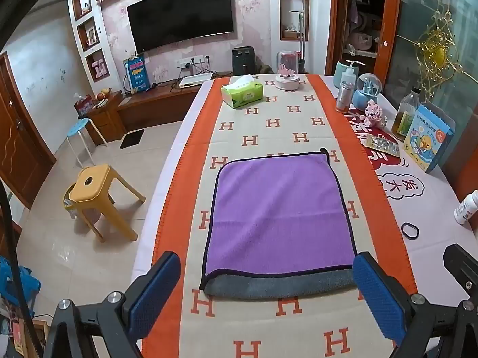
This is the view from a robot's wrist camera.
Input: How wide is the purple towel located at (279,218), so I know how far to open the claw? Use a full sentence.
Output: For the purple towel located at (279,218), the width is 29.2 cm.
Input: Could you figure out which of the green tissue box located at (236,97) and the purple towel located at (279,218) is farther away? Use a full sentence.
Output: Checking the green tissue box located at (236,97) against the purple towel located at (279,218), the farther from the camera turns out to be the green tissue box.
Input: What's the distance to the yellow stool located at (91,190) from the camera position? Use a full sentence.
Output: In this image, the depth of the yellow stool located at (91,190) is roughly 89.6 cm.
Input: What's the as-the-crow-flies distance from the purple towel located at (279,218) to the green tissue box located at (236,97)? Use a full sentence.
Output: The purple towel located at (279,218) and the green tissue box located at (236,97) sit about 49.3 cm from each other.
